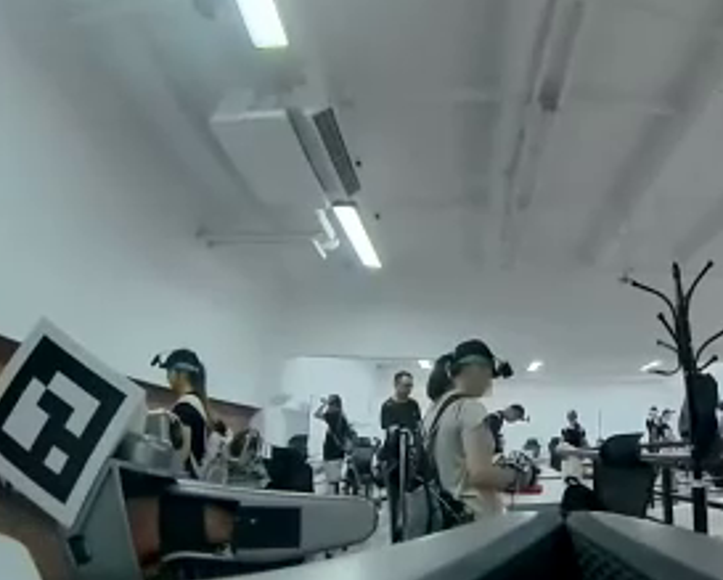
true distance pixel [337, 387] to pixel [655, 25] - 5.21 m
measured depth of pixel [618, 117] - 2.61 m
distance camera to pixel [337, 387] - 5.55 m
